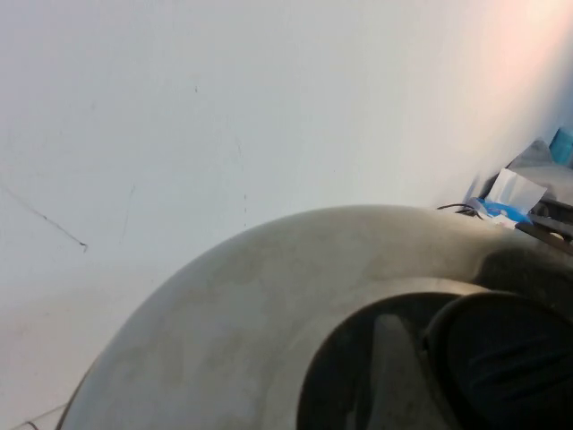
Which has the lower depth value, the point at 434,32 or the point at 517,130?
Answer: point at 434,32
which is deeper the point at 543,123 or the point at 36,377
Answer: point at 543,123
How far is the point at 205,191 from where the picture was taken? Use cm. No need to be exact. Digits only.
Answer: 59
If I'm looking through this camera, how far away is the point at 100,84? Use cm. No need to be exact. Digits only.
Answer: 44
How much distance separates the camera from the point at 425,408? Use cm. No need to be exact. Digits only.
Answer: 8
